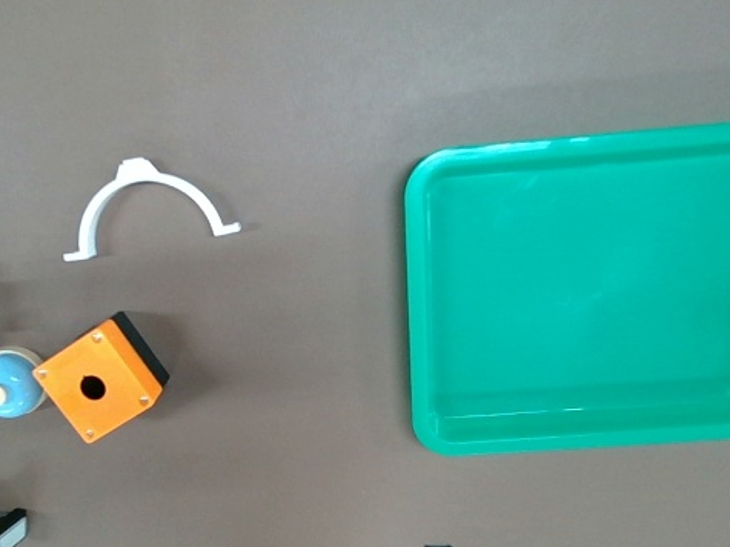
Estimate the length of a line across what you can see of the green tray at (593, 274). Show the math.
Actual size ≈ 26.4 cm
Opposite edges: (586, 136), (604, 445)
Apparent size = √((604 - 586)² + (445 - 136)²) = 310 px
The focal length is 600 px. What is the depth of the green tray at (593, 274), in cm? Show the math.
Depth = focal length × actual size / apparent size = 600 × 26.4 / 310 = 51.1 cm
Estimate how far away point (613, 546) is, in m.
0.582
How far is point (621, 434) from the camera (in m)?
0.522
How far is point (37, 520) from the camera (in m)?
0.600
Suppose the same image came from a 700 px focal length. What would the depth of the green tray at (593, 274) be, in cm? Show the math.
Depth = focal length × actual size / apparent size = 700 × 26.4 / 310 = 59.6 cm
